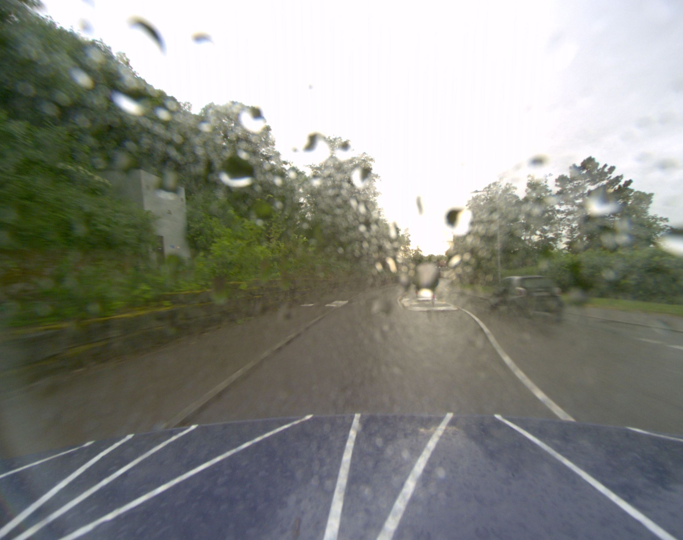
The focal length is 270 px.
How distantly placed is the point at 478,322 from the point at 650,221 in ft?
181

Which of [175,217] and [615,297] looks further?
[175,217]

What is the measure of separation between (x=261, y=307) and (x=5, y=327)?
7205 mm

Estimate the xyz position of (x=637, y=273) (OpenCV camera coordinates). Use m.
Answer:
(15.79, 0.21, 13.51)

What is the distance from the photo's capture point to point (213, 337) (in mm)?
7724

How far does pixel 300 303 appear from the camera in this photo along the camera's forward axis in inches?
668

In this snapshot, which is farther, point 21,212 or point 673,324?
point 21,212

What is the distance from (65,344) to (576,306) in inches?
464

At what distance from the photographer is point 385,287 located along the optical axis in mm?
42214

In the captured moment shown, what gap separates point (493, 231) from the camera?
39.9 meters

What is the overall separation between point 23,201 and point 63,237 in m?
2.18

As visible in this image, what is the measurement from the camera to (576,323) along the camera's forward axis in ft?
26.5

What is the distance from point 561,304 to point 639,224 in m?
47.0

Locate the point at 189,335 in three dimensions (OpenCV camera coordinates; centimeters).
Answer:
(-378, 165, 705)

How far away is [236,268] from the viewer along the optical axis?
1170cm

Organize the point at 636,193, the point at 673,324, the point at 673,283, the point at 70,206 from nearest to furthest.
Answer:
the point at 673,324
the point at 70,206
the point at 673,283
the point at 636,193

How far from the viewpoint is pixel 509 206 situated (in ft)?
133

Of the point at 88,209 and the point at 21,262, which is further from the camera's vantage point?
the point at 88,209

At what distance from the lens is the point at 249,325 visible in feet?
32.1

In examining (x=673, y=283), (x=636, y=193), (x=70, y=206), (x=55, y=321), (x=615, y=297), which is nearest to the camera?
(x=55, y=321)

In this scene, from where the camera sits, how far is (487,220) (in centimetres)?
3927

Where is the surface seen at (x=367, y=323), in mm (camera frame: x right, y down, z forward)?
(998, 1977, 9929)

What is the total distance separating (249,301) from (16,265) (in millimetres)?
6100
